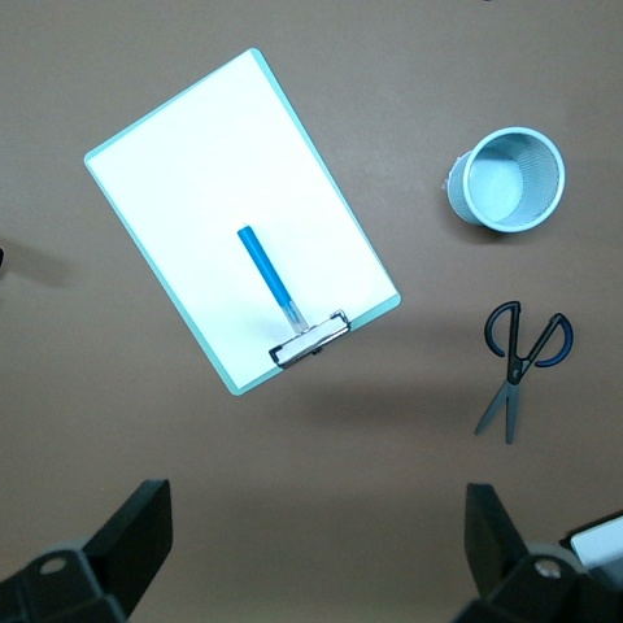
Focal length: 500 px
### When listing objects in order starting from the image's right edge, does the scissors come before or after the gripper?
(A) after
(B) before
(B)

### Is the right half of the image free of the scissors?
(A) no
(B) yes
(A)

